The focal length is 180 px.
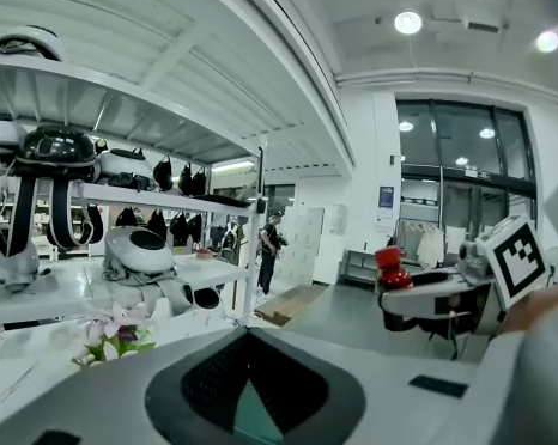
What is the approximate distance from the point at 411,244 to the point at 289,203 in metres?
3.180

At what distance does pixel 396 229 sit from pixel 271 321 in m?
3.124

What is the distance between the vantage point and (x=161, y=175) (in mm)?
1200

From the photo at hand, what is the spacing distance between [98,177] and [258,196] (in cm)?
93.3

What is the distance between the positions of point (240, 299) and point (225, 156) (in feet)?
7.995

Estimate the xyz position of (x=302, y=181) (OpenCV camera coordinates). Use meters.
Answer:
(0.601, -1.046, 4.616)

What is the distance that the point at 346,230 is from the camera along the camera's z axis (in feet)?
13.237

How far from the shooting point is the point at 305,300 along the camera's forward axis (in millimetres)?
2911

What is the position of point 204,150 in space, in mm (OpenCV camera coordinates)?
(-534, -545, 1218)

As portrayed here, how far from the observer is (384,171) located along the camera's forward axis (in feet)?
12.375

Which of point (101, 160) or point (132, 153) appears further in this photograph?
point (132, 153)

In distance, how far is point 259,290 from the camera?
11.703 ft

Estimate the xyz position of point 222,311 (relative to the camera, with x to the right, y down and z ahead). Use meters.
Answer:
(-0.370, 0.604, 1.093)

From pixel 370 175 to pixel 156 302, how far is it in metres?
4.393

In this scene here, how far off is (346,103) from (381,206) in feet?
8.898

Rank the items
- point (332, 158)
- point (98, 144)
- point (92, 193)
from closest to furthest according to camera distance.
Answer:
point (92, 193) → point (98, 144) → point (332, 158)

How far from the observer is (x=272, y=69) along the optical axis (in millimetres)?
1310

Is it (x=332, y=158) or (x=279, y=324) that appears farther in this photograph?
(x=332, y=158)

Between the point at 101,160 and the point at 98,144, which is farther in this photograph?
the point at 98,144

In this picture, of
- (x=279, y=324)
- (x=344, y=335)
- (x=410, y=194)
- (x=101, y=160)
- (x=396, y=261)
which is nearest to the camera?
(x=396, y=261)

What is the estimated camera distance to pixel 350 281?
392.4 centimetres

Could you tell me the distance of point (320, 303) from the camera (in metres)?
2.723

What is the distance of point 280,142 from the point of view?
9.968 ft
